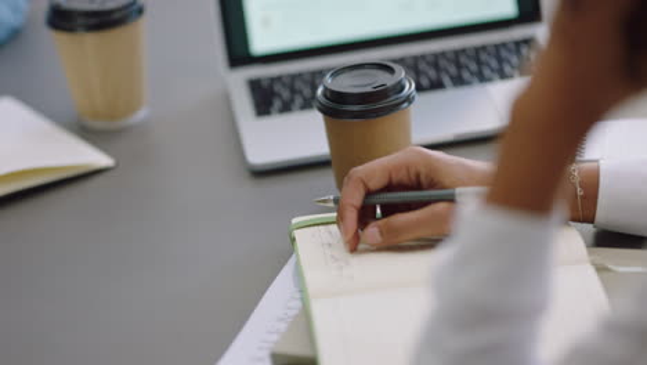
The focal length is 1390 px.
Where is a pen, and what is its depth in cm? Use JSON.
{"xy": [397, 198], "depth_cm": 104.1}
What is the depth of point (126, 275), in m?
1.104
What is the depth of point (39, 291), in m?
1.101
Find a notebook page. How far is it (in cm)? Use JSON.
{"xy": [386, 263], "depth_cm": 100.9}
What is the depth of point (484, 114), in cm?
124.7
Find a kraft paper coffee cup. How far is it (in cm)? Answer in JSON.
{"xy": [365, 114], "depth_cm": 109.2}
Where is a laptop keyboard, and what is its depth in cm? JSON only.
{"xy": [415, 67], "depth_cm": 132.3}
